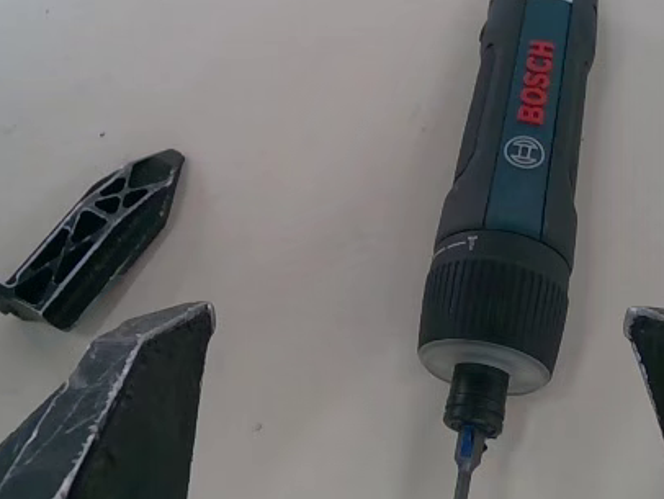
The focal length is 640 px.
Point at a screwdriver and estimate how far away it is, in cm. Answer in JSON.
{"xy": [504, 246], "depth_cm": 15.9}
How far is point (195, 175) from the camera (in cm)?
21.5
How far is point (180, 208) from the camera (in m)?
0.209
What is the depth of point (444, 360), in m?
0.162
